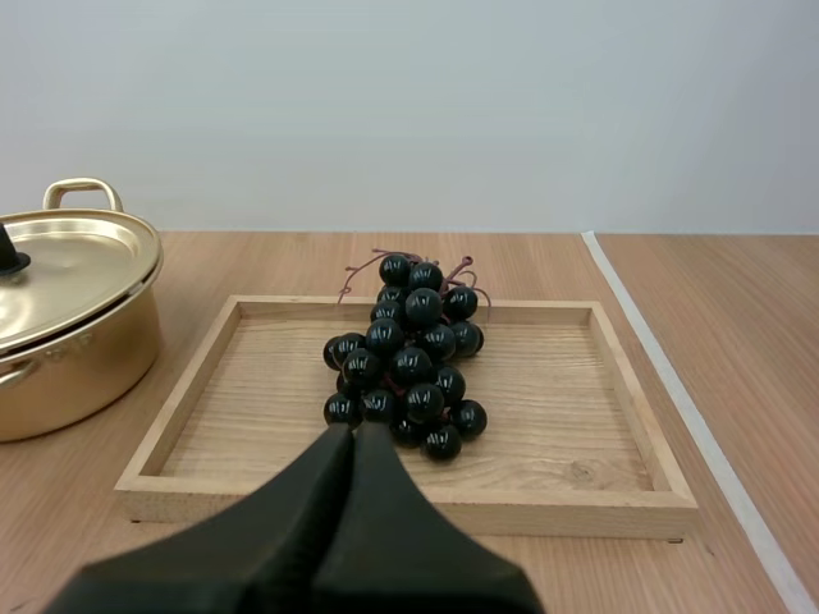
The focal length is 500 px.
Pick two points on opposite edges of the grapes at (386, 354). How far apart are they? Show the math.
Actual size ≈ 8.8 cm
Edges: (323, 354), (471, 355)
Size in pixels = √((471 - 323)² + (355 - 354)²) = 148 px
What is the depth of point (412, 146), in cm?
43.0
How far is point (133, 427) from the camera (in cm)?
28.2
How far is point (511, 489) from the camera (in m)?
0.24
